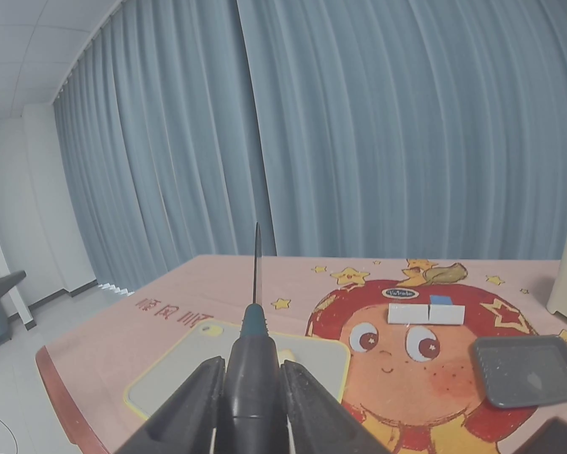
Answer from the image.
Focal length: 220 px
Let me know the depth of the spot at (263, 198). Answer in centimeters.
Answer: 114.9 centimeters.
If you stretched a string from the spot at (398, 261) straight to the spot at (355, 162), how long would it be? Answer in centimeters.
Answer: 57.6 centimeters.
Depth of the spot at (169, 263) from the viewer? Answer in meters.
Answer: 1.637 meters.
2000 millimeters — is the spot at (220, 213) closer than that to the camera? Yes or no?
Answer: Yes.
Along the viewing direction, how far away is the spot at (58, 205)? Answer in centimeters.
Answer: 208.1 centimeters.
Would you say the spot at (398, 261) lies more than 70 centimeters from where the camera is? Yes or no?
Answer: No.
